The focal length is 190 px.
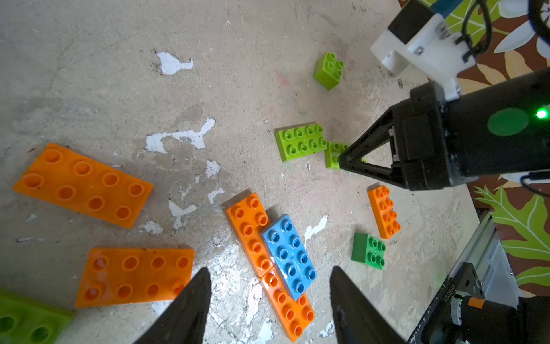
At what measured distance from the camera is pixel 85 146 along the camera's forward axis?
138 millimetres

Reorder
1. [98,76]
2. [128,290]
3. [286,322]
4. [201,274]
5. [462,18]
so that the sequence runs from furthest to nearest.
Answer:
[462,18] → [286,322] → [98,76] → [128,290] → [201,274]

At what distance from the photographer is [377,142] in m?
0.199

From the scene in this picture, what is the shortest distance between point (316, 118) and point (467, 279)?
0.389m

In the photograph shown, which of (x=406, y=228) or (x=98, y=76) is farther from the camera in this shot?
(x=406, y=228)

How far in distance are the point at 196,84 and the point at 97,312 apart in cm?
17.9

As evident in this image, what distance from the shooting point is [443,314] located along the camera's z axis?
0.289 m

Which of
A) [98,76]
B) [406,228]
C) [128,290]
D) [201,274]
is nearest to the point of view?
[201,274]

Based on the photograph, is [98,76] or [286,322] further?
[286,322]

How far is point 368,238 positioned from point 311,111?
162mm

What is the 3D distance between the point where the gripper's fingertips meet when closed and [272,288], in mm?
94

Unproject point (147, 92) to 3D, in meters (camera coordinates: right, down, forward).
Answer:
(-0.105, -0.061, 0.163)

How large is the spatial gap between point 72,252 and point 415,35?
0.957 feet

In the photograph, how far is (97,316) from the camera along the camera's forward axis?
12.5 centimetres

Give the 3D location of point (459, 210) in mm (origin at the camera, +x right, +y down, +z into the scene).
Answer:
(391, 81, 401)

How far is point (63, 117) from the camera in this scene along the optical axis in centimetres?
13.5

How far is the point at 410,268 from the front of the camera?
0.947 ft

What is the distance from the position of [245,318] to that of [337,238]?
0.129 meters

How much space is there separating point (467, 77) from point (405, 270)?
0.458 m

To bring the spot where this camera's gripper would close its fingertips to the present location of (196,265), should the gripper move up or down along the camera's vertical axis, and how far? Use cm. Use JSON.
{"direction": "down", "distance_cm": 2.3}

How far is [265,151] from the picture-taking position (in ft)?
0.681

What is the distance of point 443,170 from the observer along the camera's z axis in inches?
4.69

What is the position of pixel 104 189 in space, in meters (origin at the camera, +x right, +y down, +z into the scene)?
(-0.114, 0.013, 0.131)

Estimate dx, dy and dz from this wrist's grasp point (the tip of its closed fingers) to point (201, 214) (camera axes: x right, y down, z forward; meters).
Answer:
(-0.061, -0.014, 0.071)

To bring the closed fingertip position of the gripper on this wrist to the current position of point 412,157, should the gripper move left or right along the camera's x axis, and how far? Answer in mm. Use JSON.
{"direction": "right", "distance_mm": 96}

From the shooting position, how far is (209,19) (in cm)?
20.5

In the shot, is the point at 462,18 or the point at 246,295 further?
the point at 462,18
